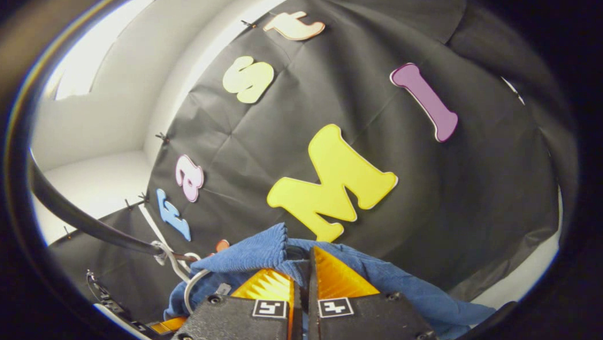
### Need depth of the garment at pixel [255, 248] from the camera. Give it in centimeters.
About 12.8 centimeters from the camera.

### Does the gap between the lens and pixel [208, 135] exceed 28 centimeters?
yes

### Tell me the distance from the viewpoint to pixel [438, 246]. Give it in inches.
About 18.0 inches from the camera.

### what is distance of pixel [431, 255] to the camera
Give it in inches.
Roughly 18.3 inches from the viewpoint.

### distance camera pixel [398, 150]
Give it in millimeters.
About 476 millimeters.

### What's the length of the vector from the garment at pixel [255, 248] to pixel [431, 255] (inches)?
Looks like 25.9 inches.

